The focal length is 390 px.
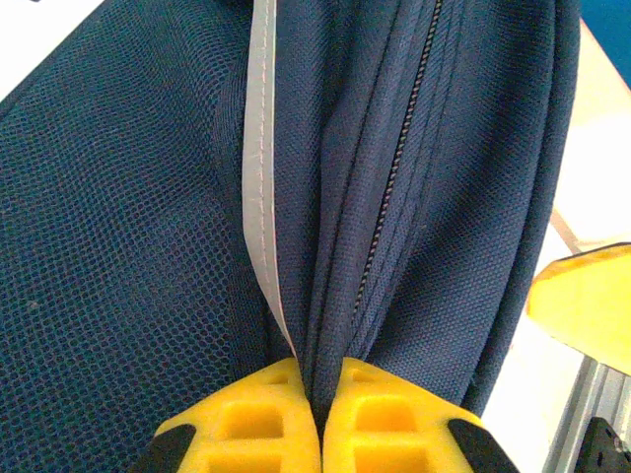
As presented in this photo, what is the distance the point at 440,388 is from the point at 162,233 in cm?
9.3

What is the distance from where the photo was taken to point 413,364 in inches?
3.77

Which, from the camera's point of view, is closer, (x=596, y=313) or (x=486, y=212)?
(x=486, y=212)

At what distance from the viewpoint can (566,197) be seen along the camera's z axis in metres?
0.519

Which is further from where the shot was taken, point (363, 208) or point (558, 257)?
point (558, 257)

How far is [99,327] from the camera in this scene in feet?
0.373

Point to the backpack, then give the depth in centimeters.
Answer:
(149, 247), 12.2 centimeters

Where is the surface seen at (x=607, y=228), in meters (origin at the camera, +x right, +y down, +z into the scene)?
(0.386, -0.008, 0.508)

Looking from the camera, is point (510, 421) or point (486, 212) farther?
point (510, 421)

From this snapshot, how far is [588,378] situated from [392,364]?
0.472 m

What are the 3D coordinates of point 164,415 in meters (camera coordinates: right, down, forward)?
(-0.042, 0.050, 0.105)

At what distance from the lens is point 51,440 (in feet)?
0.340

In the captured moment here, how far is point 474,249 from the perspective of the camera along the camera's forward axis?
10.1 centimetres

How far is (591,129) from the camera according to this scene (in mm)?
459

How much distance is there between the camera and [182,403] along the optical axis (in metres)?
0.106

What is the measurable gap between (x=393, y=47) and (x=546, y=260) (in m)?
0.472

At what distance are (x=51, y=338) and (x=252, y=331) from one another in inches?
2.44

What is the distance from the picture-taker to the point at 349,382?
0.256 ft

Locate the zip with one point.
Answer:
(394, 188)
